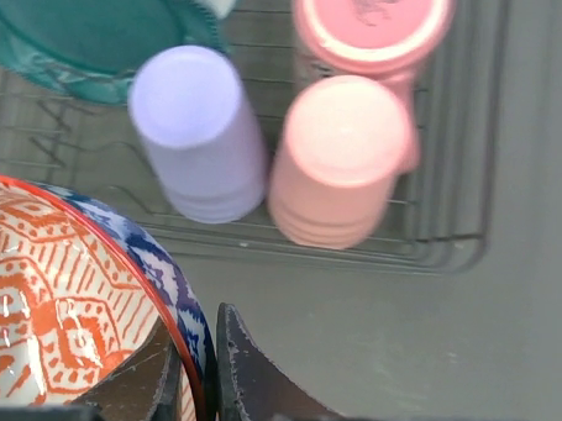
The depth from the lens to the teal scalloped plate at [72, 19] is 32.4 cm.
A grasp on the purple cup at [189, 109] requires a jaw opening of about 6.6 cm.
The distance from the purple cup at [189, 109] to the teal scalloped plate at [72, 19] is 13.5 cm.
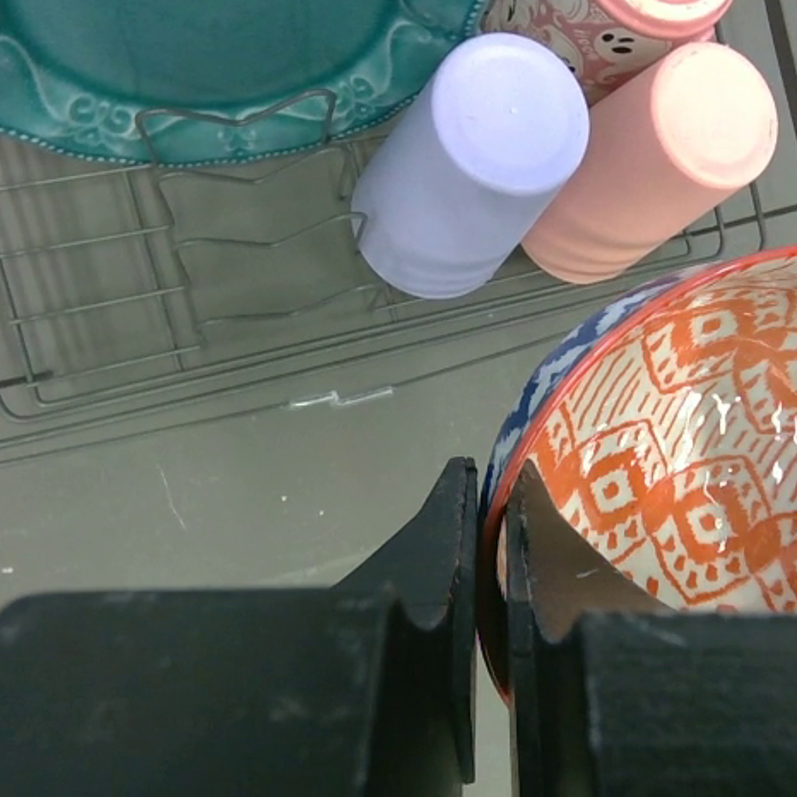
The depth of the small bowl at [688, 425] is 17.2 cm.
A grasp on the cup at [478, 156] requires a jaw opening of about 6.4 cm.
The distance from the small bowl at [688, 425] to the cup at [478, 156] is 12.2 cm.
